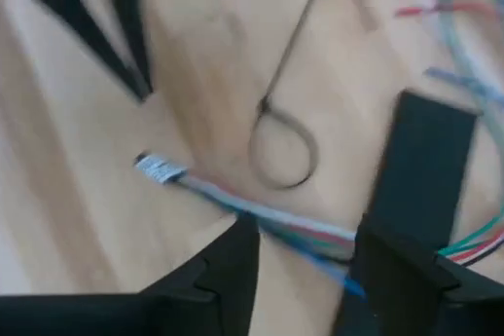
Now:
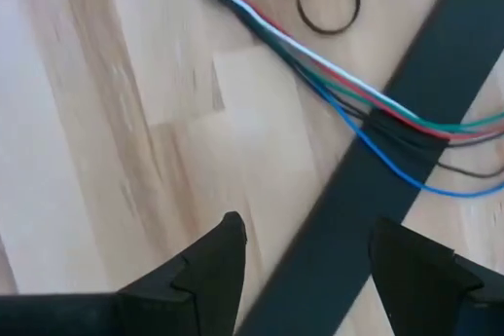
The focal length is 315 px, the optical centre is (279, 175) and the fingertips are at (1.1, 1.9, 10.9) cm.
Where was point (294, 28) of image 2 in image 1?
[258, 192]
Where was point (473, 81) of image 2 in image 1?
[451, 190]
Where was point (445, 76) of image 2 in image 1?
[419, 197]
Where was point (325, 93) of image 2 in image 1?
[301, 250]
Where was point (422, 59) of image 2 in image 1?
[391, 187]
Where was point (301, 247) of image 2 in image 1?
out of view
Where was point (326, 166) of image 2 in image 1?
[324, 324]
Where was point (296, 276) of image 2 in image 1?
out of view
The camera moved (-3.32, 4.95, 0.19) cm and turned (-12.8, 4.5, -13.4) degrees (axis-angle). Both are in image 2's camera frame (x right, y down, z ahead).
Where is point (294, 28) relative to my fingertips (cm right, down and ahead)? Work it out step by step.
Same point in image 1: (258, 192)
Lens distortion: small
Without the rotation = (258, 192) rotated by (12.8, -4.5, 13.4) degrees = (237, 113)
Shift in y = 113 - 28 = 85 px
Pixels from centre = 113 - 175 = -62 px
Depth = (focal length * move down - pixels from centre * move ahead) / shift = (315 * 4.95 - (-62) * 0.19) / 85 = (1559.25 - (-11.78)) / 85 = 1571.03 / 85 = 18.5 cm
Right of the camera = (x - centre x) * depth / focal length = (294 - 279) * 18.5 / 315 = 0.9 cm
Down from the camera = (y - centre y) * depth / focal length = (28 - 175) * 18.5 / 315 = -8.6 cm
Offset = (right, down, depth) - fingertips = (0.9, -8.6, 18.5) - (1.1, 1.9, 10.9) = (-0.2, -10.5, 7.6) cm
Between the fingers? no
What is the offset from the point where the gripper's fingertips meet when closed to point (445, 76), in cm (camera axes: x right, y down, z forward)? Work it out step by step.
Same point in image 1: (419, 197)
Lens distortion: small
Without the rotation = (419, 197) rotated by (12.8, -4.5, 13.4) degrees = (390, 155)
Shift in y = 155 - 76 = 79 px
Pixels from centre = 155 - 175 = -20 px
Depth = (focal length * move down - pixels from centre * move ahead) / shift = (315 * 4.95 - (-20) * 0.19) / 79 = (1559.25 - (-3.8)) / 79 = 1563.05 / 79 = 19.8 cm
Right of the camera = (x - centre x) * depth / focal length = (445 - 279) * 19.8 / 315 = 10.4 cm
Down from the camera = (y - centre y) * depth / focal length = (76 - 175) * 19.8 / 315 = -6.2 cm
Offset = (right, down, depth) - fingertips = (10.4, -6.2, 19.8) - (1.1, 1.9, 10.9) = (9.3, -8.1, 8.9) cm
Between the fingers? no
